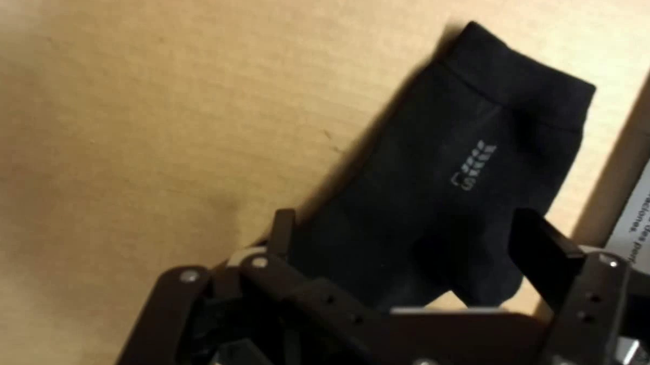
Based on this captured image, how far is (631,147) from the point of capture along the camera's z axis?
20.1 centimetres

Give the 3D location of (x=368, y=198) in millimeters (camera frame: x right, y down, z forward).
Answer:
(21, 7, 188)

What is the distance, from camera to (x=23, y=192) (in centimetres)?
18.9

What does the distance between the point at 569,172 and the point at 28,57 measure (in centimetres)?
25.8

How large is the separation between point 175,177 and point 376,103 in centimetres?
10.2

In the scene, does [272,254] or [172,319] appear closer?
[172,319]

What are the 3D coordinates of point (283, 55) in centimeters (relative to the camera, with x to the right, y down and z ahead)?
(-1.8, -5.7, 17.9)

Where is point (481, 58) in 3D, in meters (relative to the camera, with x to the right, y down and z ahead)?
(0.068, -0.054, 0.173)

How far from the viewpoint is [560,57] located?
186mm

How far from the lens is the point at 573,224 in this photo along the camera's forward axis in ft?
0.688

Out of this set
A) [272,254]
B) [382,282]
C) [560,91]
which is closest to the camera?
[272,254]

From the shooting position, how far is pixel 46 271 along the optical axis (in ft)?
0.655

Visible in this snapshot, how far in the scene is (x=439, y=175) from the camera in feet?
0.611

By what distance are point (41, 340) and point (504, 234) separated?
242 millimetres

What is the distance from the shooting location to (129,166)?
0.188 meters

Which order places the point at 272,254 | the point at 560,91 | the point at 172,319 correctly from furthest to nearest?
1. the point at 560,91
2. the point at 272,254
3. the point at 172,319

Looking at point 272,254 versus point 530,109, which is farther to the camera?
point 530,109

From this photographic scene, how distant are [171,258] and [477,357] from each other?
162mm

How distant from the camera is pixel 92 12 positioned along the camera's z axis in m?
0.171

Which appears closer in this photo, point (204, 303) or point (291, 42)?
point (204, 303)

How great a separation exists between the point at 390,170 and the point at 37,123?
0.161 meters

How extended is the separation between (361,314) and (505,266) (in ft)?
0.437

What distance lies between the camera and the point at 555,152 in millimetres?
182
